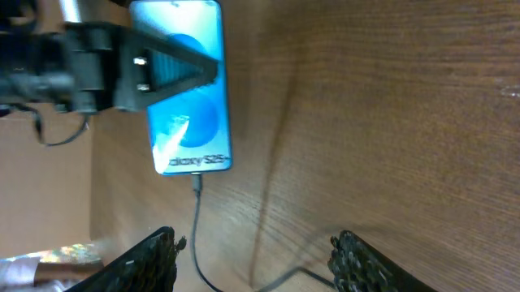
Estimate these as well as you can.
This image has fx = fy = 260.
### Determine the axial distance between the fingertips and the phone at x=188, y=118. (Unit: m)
Close to 0.152 meters.

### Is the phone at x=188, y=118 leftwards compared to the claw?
yes

